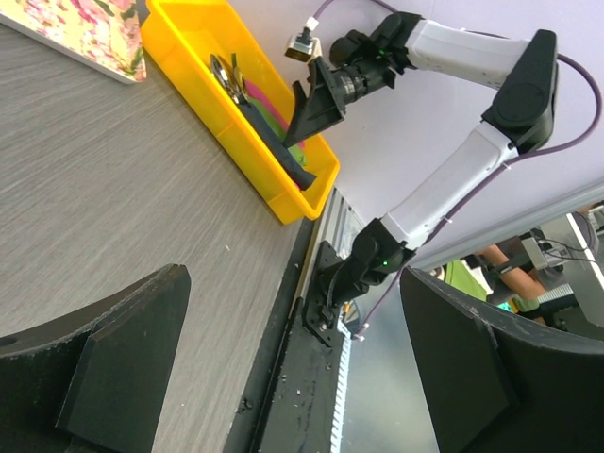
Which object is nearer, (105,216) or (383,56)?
(105,216)

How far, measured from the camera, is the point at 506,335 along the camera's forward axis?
7.8cm

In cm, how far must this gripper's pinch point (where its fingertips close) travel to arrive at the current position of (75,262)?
24.2

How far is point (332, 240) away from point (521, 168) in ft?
1.37

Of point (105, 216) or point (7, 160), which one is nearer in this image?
point (7, 160)

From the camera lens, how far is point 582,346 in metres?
0.07

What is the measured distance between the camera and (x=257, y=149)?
0.53m

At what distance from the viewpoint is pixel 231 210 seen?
0.51 m

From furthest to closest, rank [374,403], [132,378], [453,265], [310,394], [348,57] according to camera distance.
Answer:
[453,265] → [348,57] → [374,403] → [310,394] → [132,378]

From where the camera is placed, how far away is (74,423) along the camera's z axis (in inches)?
2.89

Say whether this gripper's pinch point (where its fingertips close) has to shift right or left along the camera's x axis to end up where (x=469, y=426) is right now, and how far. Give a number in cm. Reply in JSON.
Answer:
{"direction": "right", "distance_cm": 4.5}

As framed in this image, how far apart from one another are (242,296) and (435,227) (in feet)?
0.93

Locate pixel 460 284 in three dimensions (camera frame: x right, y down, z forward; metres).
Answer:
(0.428, 0.153, 1.006)

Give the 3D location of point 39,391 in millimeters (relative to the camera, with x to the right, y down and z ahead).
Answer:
(-46, 28, 63)

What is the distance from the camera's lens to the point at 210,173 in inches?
19.89

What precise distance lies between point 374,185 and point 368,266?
1.125 feet

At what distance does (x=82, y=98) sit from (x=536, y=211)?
84.5 centimetres

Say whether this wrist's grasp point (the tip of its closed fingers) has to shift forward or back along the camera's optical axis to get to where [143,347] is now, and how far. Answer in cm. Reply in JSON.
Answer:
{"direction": "back", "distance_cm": 4.4}

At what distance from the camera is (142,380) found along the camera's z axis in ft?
0.34

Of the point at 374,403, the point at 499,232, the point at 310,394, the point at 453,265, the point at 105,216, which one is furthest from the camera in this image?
the point at 453,265

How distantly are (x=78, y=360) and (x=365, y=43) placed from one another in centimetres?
65.6

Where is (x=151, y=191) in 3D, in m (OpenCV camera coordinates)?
(-0.167, -0.041, 0.407)

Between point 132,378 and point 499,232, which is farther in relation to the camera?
point 499,232

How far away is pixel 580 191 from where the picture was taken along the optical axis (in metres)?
0.75

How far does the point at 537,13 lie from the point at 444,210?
39.2 cm

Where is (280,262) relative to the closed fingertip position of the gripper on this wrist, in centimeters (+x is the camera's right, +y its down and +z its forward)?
(-2.9, 3.2, 39.5)

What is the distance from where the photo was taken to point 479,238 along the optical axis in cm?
84.5
